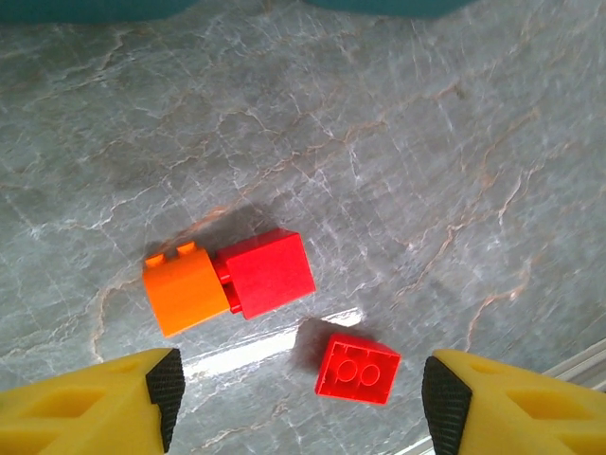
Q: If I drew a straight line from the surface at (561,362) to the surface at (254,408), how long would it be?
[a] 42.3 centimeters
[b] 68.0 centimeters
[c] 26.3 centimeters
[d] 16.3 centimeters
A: c
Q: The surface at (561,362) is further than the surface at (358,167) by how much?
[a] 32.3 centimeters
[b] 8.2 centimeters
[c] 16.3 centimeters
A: b
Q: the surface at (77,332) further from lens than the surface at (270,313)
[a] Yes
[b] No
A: b
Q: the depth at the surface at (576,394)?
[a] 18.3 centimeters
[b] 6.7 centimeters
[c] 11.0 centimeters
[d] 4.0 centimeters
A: b
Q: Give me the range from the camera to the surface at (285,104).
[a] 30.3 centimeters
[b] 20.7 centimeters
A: b
